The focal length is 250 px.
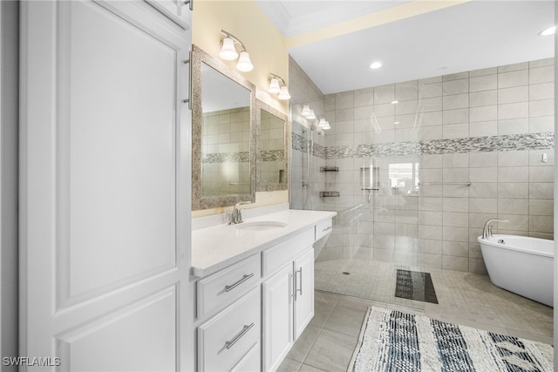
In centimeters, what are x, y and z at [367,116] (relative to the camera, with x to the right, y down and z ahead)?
(113, -89, 325)

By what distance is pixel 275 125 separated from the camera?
2529 mm

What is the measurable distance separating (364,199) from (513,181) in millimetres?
1876

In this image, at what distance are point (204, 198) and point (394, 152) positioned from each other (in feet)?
7.22

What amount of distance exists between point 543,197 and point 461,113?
52.4 inches

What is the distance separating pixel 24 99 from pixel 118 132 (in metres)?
0.18

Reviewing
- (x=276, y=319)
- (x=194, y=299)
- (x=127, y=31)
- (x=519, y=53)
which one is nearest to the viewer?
(x=127, y=31)

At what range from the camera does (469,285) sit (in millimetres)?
2887

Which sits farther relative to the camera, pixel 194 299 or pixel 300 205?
pixel 300 205

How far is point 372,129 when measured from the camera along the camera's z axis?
3.02 meters

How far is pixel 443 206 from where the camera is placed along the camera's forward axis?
341 cm

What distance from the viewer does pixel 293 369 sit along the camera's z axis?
1.58 metres

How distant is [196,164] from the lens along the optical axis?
1.58 m

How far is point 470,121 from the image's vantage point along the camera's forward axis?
10.8 ft

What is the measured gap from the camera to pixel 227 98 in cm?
184

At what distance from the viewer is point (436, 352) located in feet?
5.65

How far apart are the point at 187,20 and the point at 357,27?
6.58ft

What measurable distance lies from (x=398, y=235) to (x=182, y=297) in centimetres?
261

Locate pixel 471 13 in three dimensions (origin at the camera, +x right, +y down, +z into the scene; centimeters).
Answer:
(157, -141, 208)

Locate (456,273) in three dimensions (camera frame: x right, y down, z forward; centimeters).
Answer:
(227, 112, 324)

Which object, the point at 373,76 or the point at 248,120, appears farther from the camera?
the point at 373,76

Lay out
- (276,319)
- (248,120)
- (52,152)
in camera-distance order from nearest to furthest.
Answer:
(52,152), (276,319), (248,120)

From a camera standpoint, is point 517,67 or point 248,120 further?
point 517,67
